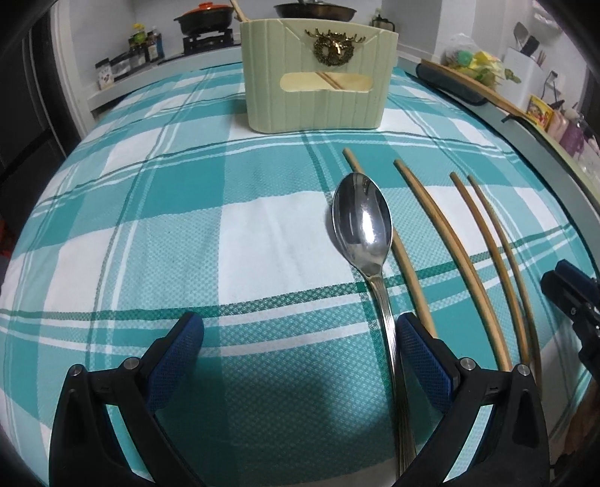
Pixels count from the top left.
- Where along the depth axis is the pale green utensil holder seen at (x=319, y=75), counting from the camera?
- 17.5 centimeters
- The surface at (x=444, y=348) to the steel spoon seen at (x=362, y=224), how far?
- 8.0 centimeters
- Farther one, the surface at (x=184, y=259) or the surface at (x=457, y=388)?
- the surface at (x=184, y=259)
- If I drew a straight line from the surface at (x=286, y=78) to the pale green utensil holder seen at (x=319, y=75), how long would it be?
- 3.2 centimeters
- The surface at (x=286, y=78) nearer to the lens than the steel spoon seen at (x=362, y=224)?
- no
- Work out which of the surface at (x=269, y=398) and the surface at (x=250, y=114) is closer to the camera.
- the surface at (x=269, y=398)
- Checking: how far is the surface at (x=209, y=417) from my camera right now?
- 8.2 centimeters
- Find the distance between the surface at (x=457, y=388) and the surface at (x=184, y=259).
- 15.2 centimeters
